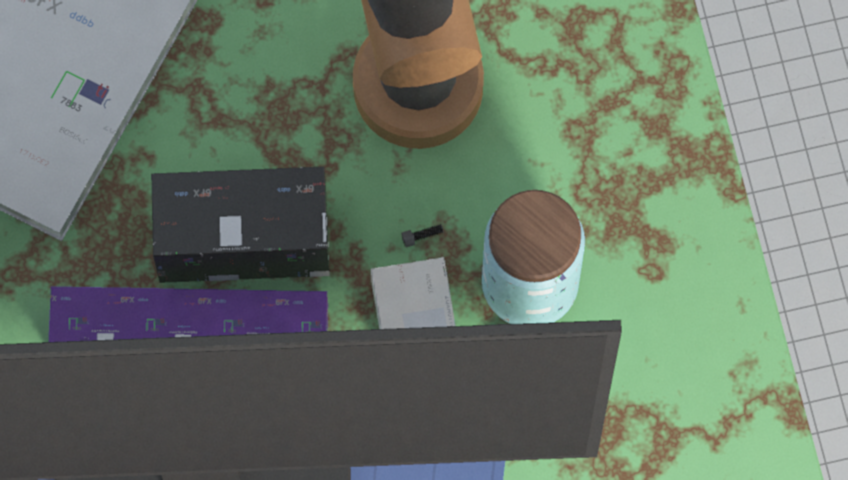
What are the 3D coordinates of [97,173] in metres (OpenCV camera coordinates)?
(-0.248, -0.051, 3.004)

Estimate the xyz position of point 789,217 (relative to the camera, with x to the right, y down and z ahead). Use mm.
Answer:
(369, -23, 3985)

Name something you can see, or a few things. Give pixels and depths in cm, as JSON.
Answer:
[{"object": "box", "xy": [181, 312], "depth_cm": 293.4}, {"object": "bolt", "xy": [419, 234], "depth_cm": 298.3}]

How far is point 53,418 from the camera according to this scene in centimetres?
265.5

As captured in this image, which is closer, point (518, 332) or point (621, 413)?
point (518, 332)

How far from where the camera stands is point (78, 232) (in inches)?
117.79

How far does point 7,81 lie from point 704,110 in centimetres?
53.2

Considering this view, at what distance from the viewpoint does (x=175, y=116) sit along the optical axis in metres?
3.018

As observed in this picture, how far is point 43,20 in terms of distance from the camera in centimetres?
301.4

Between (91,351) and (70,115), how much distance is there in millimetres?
530

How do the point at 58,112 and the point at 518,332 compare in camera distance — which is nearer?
the point at 518,332

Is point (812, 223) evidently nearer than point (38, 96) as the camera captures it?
No

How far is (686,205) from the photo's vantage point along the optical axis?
118.07 inches

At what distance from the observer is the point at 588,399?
2.666 m

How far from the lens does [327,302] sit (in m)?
2.951

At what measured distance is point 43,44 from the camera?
9.872 ft

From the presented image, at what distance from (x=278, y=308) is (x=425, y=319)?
0.110 m

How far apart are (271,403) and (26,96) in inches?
18.27
